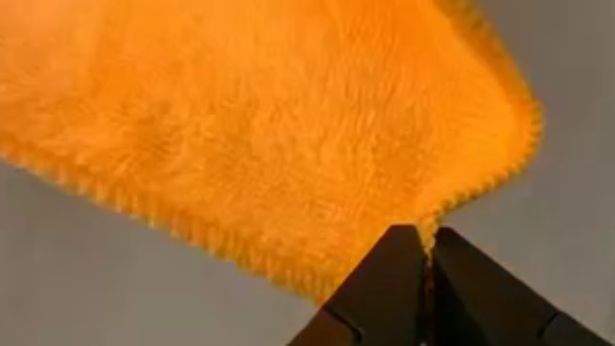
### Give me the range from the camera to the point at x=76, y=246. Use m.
0.170

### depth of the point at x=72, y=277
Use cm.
17.2

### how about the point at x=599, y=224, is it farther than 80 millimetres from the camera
yes

